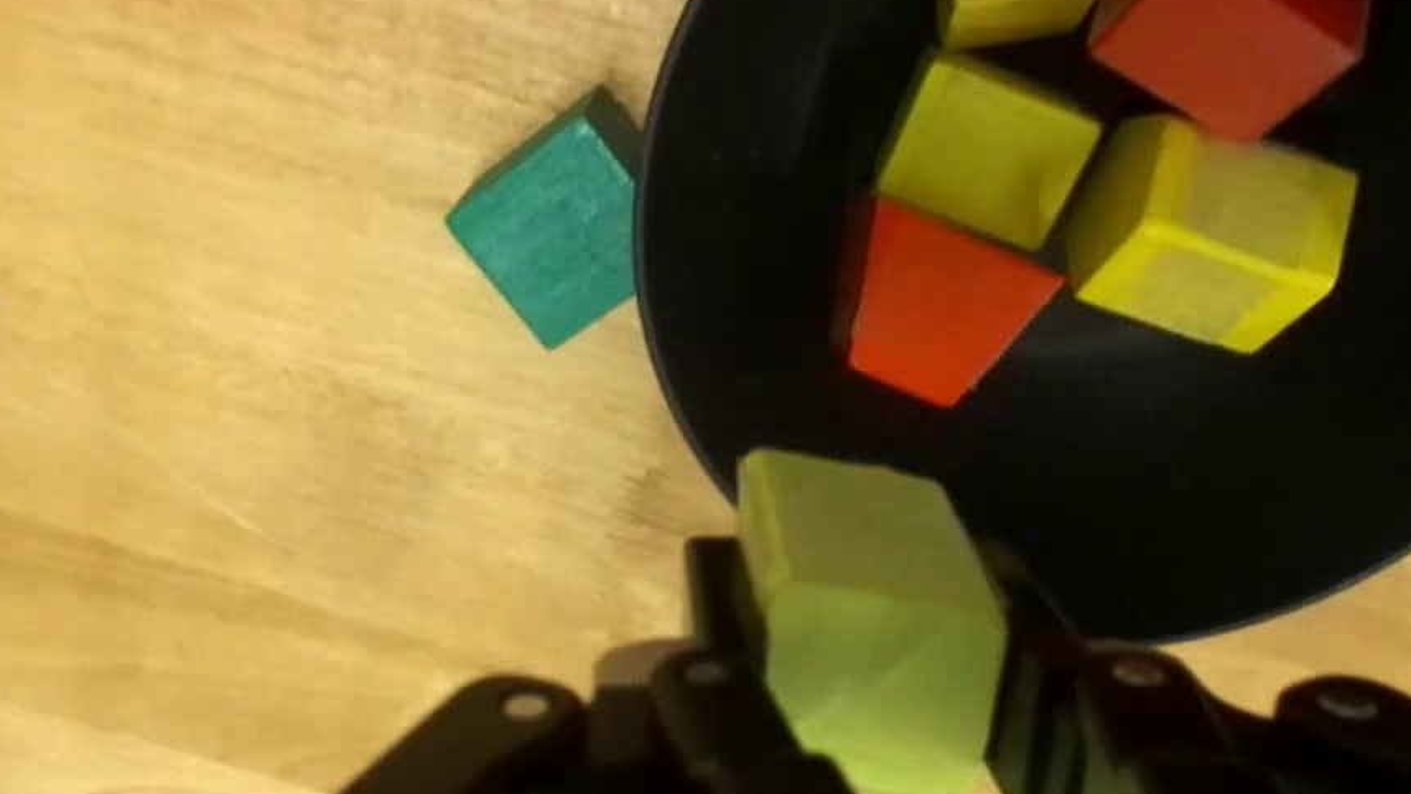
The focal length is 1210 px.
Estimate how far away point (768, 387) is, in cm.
25.5
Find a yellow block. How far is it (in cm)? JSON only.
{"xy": [875, 631], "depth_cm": 14.3}
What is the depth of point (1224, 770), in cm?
10.3
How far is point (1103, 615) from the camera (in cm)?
25.4
